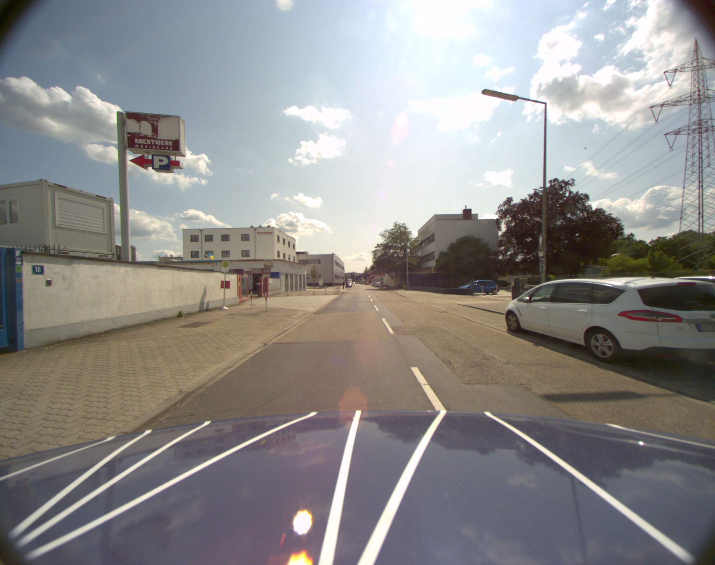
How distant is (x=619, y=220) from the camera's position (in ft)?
97.0

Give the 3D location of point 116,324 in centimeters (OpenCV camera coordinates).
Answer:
(-686, 112, 712)

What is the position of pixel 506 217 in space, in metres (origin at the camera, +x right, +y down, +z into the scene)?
(20.81, -9.55, 35.30)

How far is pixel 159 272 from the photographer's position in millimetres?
9020

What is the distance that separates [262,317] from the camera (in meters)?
11.6

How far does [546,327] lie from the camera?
6178mm

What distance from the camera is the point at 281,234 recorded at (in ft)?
196

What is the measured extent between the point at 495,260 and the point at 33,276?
44861 mm

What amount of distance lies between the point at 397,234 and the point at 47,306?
51.8 m

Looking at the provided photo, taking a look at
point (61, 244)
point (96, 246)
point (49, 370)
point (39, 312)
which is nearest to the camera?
point (49, 370)

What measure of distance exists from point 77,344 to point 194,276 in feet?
19.0

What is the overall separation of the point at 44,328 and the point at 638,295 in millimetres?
11641

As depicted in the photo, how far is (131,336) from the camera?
717 centimetres

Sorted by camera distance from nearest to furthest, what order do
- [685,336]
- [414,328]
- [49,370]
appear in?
[685,336]
[49,370]
[414,328]

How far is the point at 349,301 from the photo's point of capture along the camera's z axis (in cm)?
2133

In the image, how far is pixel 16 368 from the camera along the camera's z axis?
14.9ft

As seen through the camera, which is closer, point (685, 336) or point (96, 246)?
point (685, 336)

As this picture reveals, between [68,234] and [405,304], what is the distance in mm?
17679

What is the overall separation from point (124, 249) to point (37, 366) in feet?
15.7

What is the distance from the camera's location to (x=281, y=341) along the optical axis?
7616 mm

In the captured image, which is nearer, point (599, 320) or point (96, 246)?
point (599, 320)

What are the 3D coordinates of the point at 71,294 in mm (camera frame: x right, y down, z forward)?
(-6753, 214, 5902)

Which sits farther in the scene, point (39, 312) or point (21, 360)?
point (39, 312)
